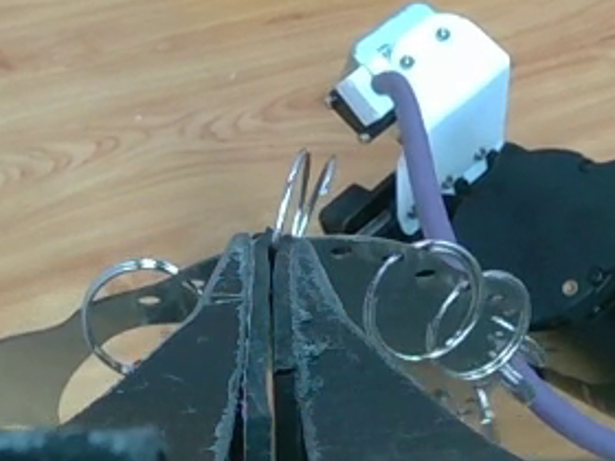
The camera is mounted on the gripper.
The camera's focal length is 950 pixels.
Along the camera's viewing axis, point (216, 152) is 55 centimeters out.
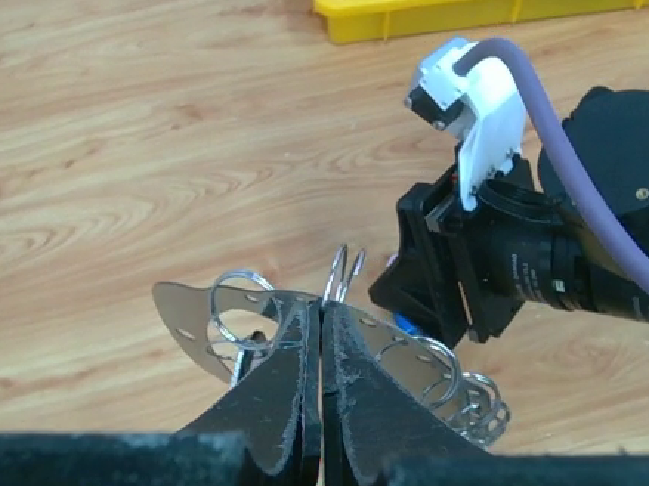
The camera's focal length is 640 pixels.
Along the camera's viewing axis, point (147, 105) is 58 centimeters out.
